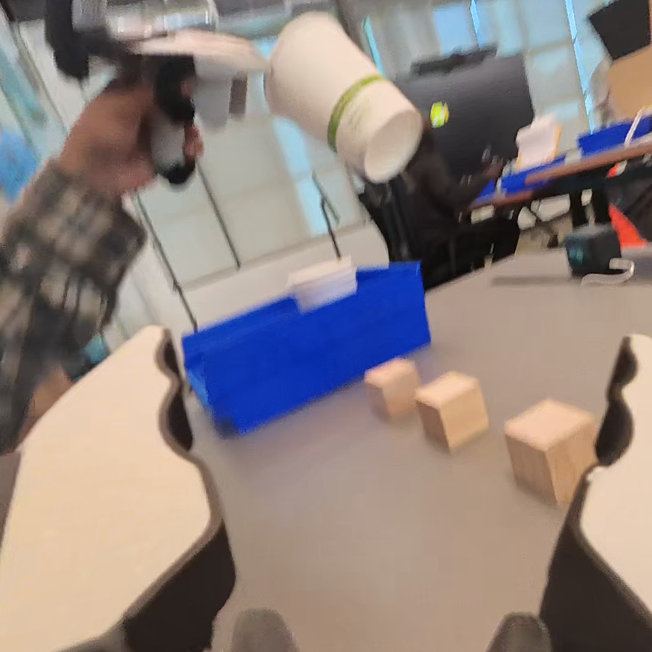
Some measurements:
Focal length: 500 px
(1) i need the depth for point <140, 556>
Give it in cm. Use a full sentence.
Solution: From where the picture was taken, point <140, 556> is about 6.9 cm away.
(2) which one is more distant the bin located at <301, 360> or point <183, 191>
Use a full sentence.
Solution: Ranking the bin located at <301, 360> and point <183, 191> by depth, the farther comes out as point <183, 191>.
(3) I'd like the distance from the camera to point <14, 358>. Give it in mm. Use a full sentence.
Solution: From the lens, point <14, 358> is about 490 mm away.
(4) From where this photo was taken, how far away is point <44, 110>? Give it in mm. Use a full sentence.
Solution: The distance from the camera to point <44, 110> is 4676 mm.
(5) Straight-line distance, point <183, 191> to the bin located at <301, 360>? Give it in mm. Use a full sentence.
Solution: distance from point <183, 191> to the bin located at <301, 360> is roughly 5087 mm
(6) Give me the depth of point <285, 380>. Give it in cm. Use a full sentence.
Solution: The distance between the lens and point <285, 380> is 57.2 cm.
